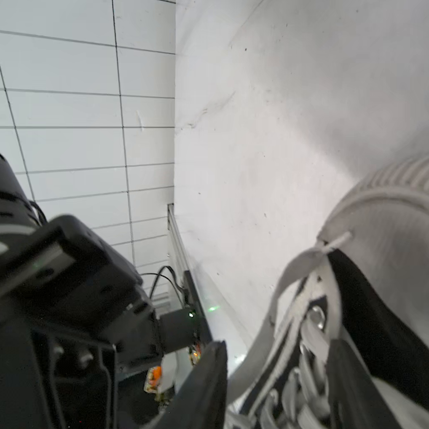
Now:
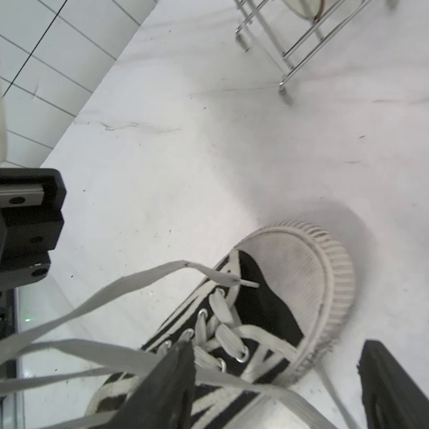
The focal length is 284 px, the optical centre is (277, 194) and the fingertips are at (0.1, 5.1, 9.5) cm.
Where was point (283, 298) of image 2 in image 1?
[416, 330]
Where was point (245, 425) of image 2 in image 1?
out of view
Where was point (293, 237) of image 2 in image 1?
[400, 206]
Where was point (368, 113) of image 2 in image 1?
out of view
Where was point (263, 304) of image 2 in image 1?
[390, 336]
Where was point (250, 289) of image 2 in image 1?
[366, 309]
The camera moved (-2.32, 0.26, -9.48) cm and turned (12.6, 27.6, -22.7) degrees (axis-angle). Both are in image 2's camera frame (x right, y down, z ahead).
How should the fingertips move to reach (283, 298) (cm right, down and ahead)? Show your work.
Match in image 1: (416, 330)
Lens distortion: small
Corrected for the turn = (416, 330) rotated by (-12.6, -27.6, 22.7) degrees = (202, 425)
Disparity in y = 425 - 298 = 127 px
Pixels from centre = 425 - 194 = 231 px
Depth = (focal length × move down - pixels from centre × move ahead) / disparity = (284 × 0.26 - 231 × (-9.48)) / 127 = (73.84 - (-2189.88)) / 127 = 2263.72 / 127 = 17.8 cm
Right of the camera ≈ 0.4 cm
Down from the camera ≈ 6.1 cm
Offset = (right, down, depth) - fingertips = (0.4, 6.1, 17.8) - (0.1, 5.1, 9.5) = (0.3, 1.0, 8.3) cm
Between the fingers? no
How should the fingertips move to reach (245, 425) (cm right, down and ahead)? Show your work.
Match in image 1: out of view, so can't triangulate
Depth by eye ≈ 20.2 cm
Right of the camera ≈ -2.3 cm
Down from the camera ≈ 15.3 cm
Offset = (right, down, depth) - fingertips = (-2.3, 15.3, 20.2) - (0.1, 5.1, 9.5) = (-2.4, 10.2, 10.7) cm
Between the fingers? no
